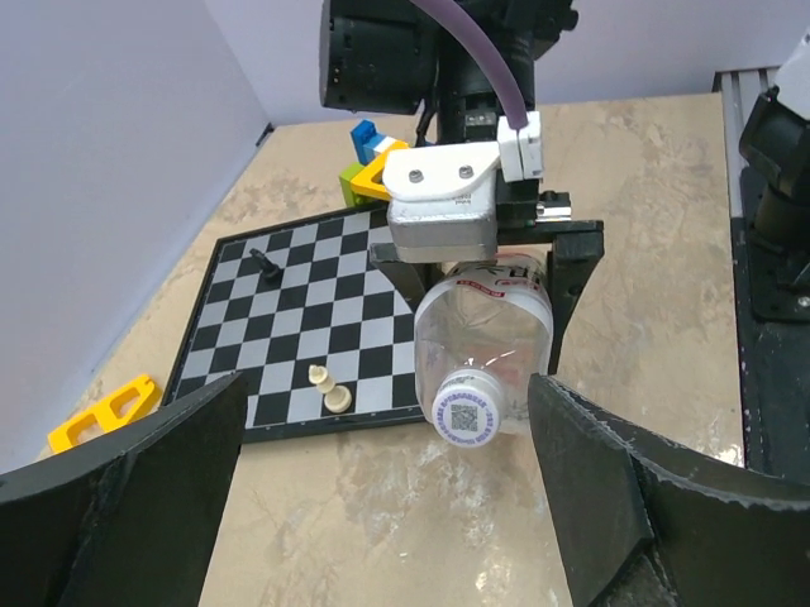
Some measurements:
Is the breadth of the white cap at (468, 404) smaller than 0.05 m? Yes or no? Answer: Yes
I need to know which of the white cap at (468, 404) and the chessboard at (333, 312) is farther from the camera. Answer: The chessboard is further away.
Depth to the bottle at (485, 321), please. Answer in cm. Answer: Roughly 24.7 cm.
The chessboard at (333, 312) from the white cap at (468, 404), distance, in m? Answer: roughly 0.359 m
